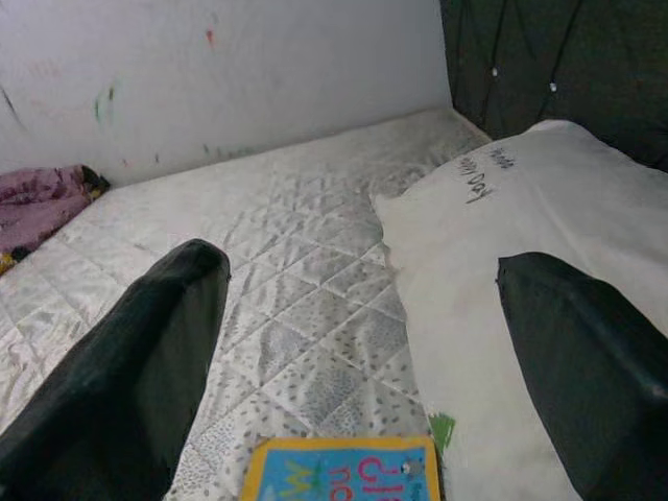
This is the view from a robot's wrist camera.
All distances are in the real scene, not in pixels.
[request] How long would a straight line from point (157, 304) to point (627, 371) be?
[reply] About 73 mm, straight-line.
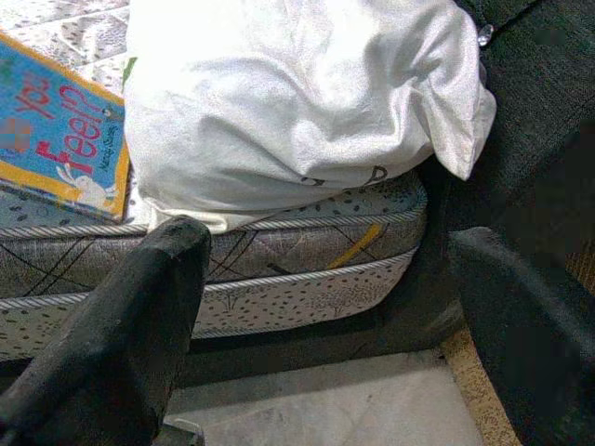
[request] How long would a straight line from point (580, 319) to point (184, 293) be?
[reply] About 72 mm, straight-line.
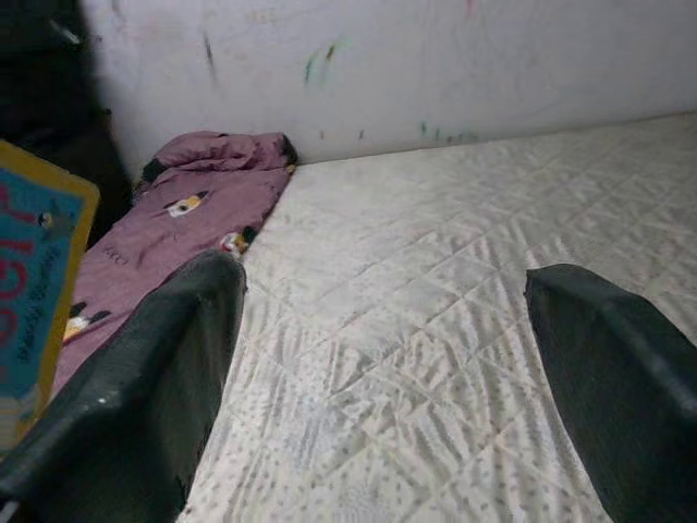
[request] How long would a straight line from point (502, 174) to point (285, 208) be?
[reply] About 546 mm, straight-line.
